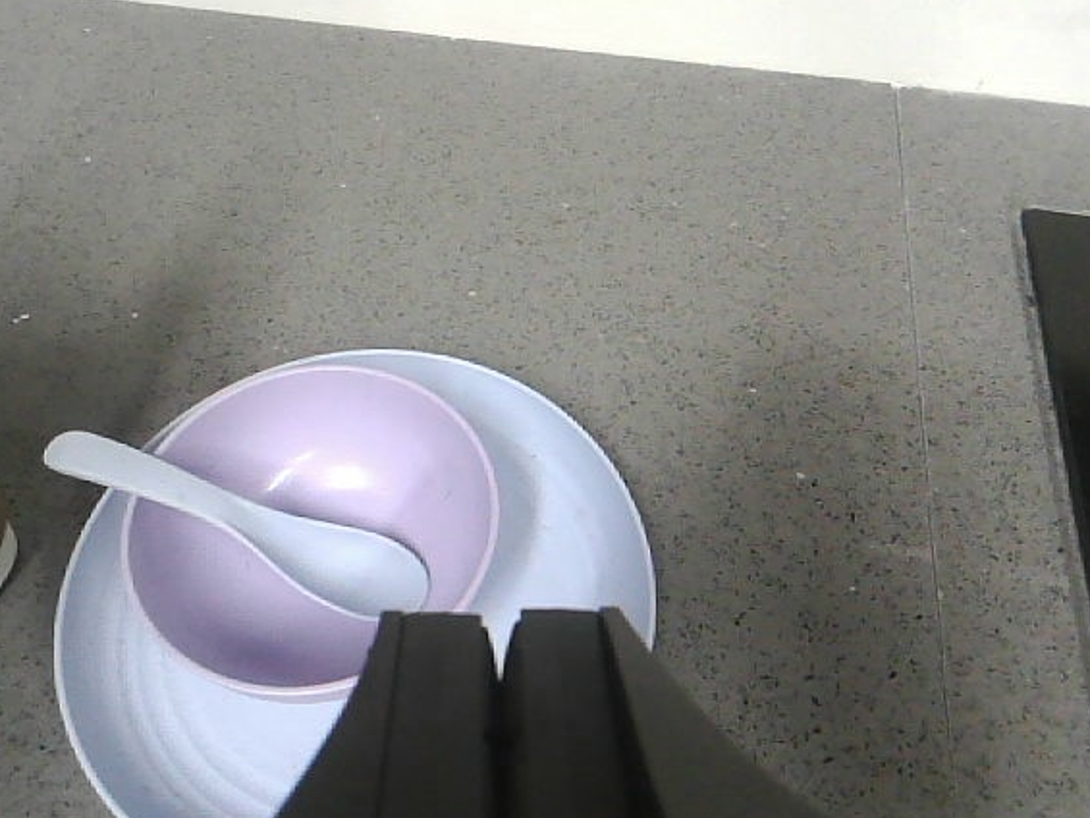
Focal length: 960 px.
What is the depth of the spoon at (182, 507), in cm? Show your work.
Actual size ≈ 14.7 cm
Opposite edges: (44, 458), (426, 594)
Apparent size = √((426 - 44)² + (594 - 458)²) = 405 px
Depth = focal length × actual size / apparent size = 960 × 14.7 / 405 = 34.8 cm
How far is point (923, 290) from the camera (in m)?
0.483
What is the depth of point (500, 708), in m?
0.096
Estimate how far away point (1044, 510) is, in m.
0.411
